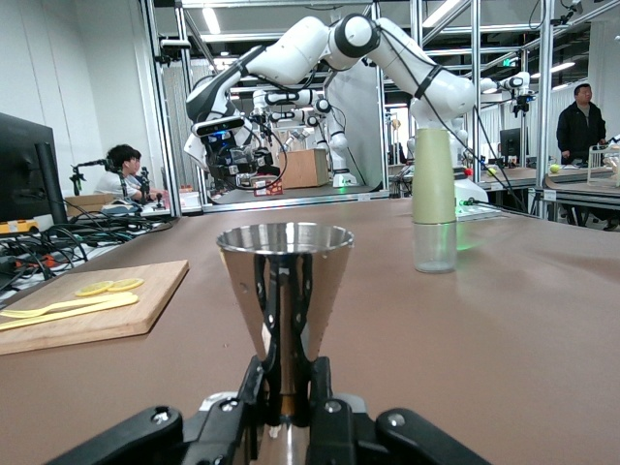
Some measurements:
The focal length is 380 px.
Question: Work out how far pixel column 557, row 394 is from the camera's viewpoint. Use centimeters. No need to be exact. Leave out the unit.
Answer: 29

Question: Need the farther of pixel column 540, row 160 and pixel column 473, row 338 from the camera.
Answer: pixel column 540, row 160

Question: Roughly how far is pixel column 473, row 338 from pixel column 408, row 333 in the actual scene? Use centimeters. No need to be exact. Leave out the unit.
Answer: 7

